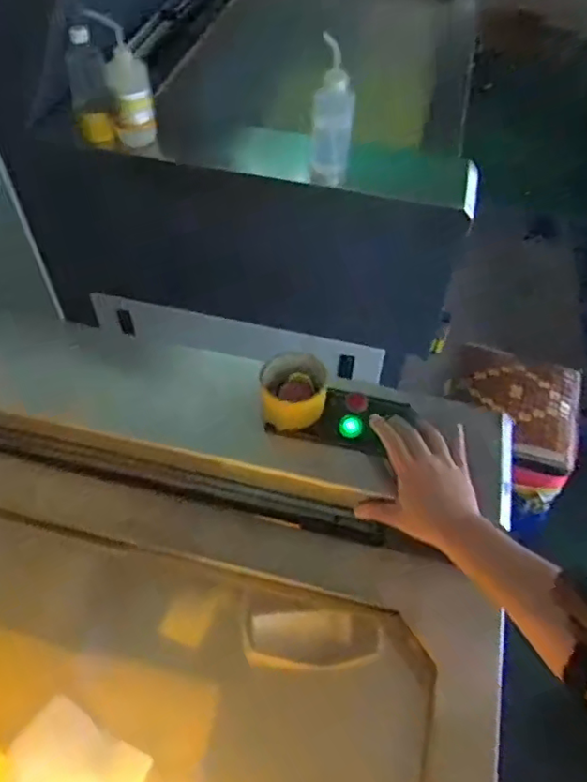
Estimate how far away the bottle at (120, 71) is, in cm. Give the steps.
Endpoints: (103, 14), (143, 148)
Physical size ≈ 25.3 cm
Apparent size = √((143 - 103)² + (148 - 14)²) = 140 px
Focal length ≈ 590 px
Depth = focal length × physical size / apparent size = 590 × 25.3 / 140 = 106.6 cm
